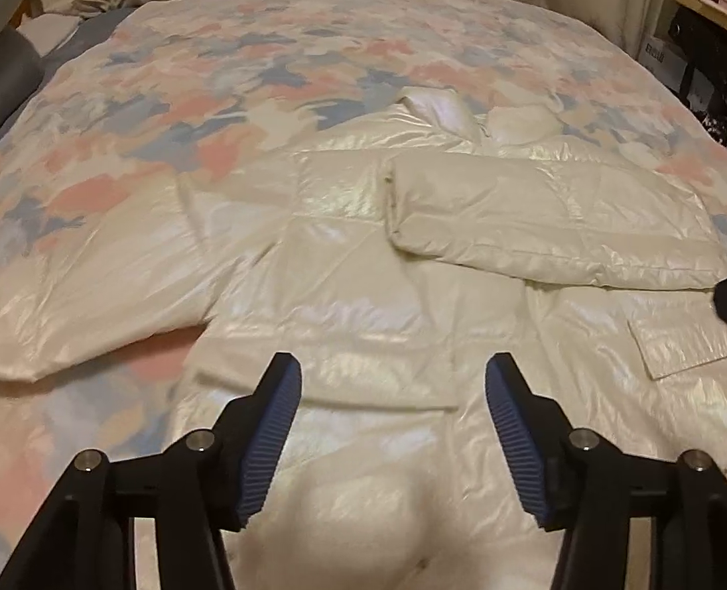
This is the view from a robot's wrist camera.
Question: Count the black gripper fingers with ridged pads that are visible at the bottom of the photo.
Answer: There are two gripper fingers with ridged pads.

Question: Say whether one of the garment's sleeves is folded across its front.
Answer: Yes, it is.

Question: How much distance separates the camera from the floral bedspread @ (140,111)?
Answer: 0.583 m

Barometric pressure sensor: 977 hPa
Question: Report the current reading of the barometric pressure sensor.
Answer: 977 hPa

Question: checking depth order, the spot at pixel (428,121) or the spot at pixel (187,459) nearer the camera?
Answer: the spot at pixel (187,459)

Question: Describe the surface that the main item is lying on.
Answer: It is lying on a bed-like surface covered with a multicolored patterned fabric.

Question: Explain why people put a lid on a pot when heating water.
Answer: A lid traps heat and steam, so the water boils faster and uses less energy.

